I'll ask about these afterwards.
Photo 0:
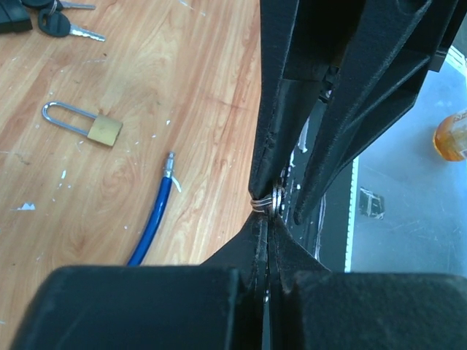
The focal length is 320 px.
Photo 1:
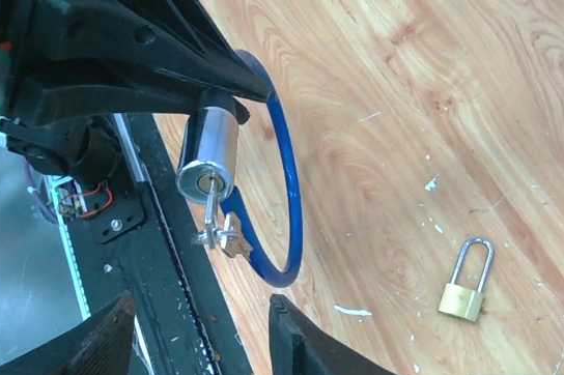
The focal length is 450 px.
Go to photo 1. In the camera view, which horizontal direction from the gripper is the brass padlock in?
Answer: right
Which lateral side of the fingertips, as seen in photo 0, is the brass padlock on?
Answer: left
